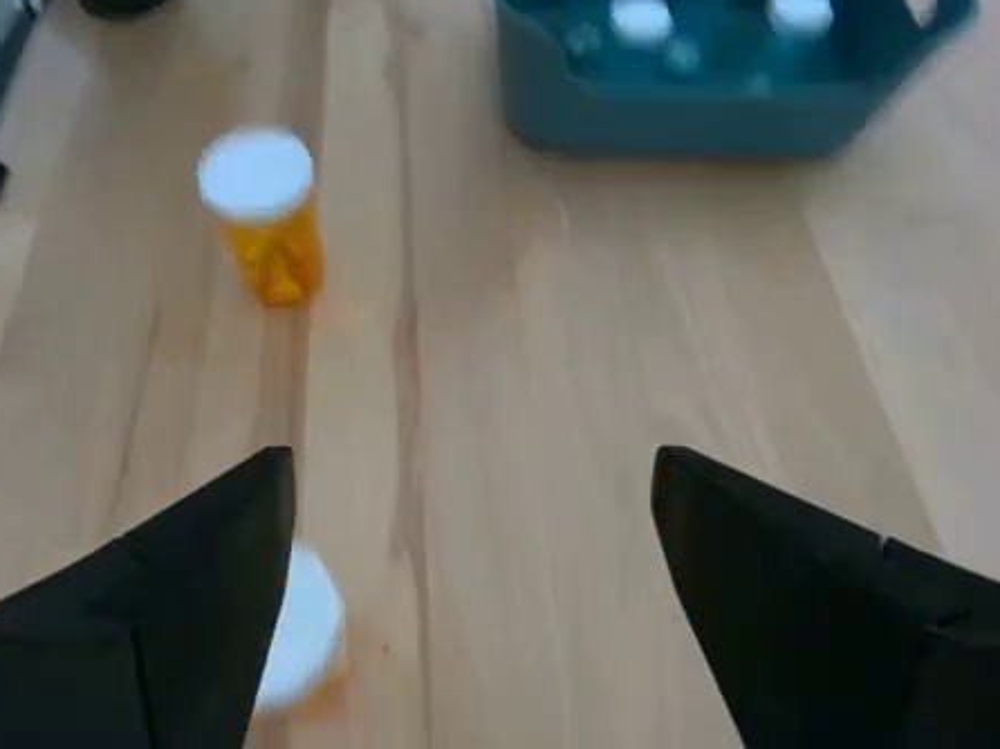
> If crop_x is updated from the white cap located at (256, 164)'s center x to the white-capped bottle located at (799, 7)'s center x, does the crop move toward the left or right?
right
> If this photo were flipped horizontally, would the white cap located at (256, 164) appear on the right or left side of the gripper?
right
> To set a sponge in the opposite half of the image from the white-capped bottle located at (799, 7), should the robot put it in the right or left half?
left
